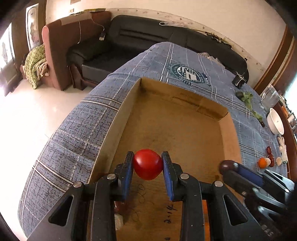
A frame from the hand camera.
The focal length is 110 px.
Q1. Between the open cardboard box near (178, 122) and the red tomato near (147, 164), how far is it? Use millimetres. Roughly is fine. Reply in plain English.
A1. It comes to 119 mm.

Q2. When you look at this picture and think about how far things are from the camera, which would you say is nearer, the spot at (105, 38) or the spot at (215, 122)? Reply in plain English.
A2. The spot at (215, 122) is closer.

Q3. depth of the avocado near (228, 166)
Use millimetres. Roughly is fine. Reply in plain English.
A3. Roughly 113 mm.

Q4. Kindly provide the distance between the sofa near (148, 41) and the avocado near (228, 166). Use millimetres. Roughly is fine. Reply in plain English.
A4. Approximately 1343 mm.

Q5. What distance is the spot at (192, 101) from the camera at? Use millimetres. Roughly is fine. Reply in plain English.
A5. About 215 mm from the camera.

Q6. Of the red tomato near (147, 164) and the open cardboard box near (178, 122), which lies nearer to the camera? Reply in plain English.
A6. The red tomato, by the look of it.

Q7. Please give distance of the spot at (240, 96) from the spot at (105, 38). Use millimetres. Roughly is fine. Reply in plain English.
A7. 1492 mm

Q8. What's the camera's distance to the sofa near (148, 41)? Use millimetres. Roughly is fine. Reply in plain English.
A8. Depth: 1020 mm.

